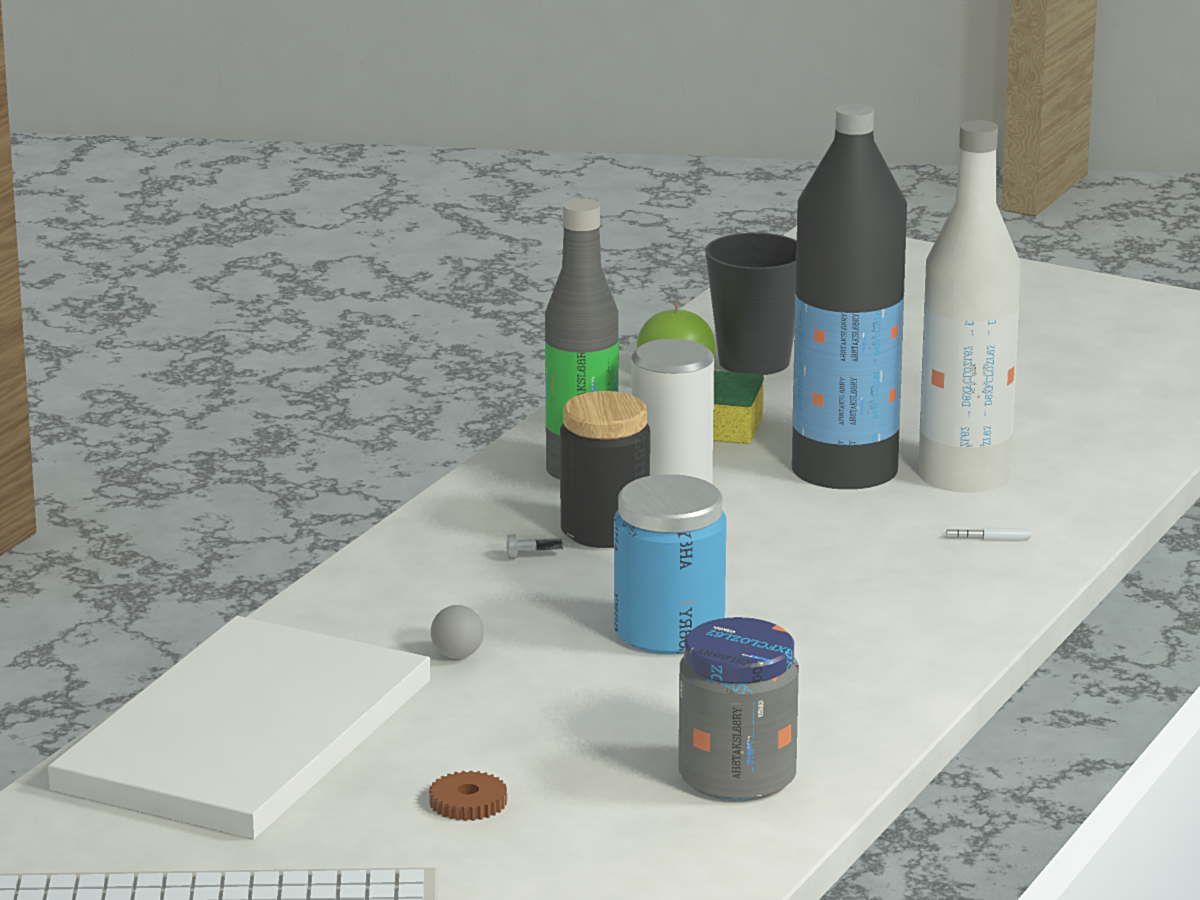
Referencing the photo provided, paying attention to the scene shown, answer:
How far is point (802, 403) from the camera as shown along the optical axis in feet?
10.026

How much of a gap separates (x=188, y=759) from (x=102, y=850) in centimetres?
10.6

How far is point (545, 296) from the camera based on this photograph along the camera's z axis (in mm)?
5656

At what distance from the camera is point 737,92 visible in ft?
20.310

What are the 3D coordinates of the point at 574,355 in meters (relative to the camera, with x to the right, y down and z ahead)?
(-0.021, -0.076, 3.032)

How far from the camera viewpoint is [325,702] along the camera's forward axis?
105.45 inches

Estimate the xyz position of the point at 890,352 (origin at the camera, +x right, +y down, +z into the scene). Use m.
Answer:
(0.234, -0.079, 3.030)

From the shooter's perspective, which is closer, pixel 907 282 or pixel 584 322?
pixel 584 322

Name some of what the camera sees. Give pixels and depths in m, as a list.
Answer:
- jar (738, 709): 2.552 m

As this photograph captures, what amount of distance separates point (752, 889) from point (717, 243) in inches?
37.16

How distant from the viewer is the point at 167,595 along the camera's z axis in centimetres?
471.5

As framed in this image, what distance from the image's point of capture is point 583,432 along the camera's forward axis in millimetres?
2923

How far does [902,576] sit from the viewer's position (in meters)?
2.914

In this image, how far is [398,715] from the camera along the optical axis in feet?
8.868

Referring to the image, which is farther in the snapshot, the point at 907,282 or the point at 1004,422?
the point at 907,282

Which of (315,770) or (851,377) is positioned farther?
(851,377)

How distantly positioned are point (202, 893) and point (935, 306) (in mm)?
875

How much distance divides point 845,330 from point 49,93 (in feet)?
11.595
